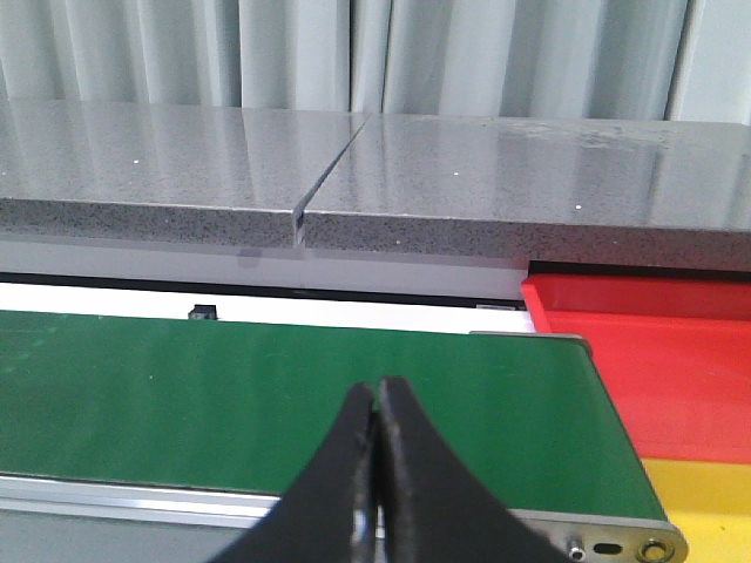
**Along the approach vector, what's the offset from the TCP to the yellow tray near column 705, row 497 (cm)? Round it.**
17

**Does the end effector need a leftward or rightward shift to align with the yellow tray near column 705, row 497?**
right

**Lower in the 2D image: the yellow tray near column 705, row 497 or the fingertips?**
the yellow tray near column 705, row 497

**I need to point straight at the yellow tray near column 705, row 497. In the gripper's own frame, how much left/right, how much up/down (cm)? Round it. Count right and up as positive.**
(19, -17)

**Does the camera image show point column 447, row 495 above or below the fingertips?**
below

